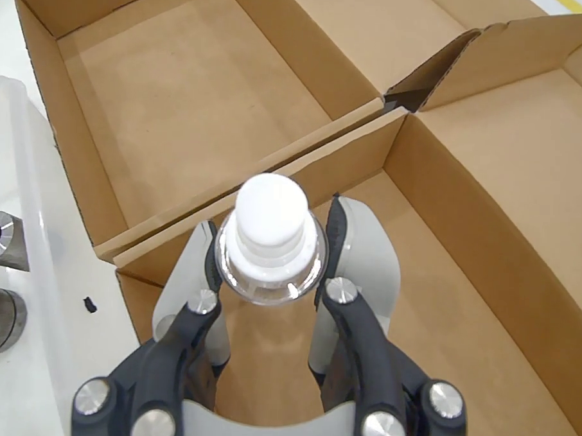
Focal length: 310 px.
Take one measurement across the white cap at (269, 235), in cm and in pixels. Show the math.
Real size ≈ 3.3 cm
Endpoints: (251, 178), (285, 281)
Size in pixels = √((285 − 251)² + (281 − 178)²) = 108 px
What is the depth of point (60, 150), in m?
0.21
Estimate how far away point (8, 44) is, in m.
0.35
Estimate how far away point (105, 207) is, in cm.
23.1
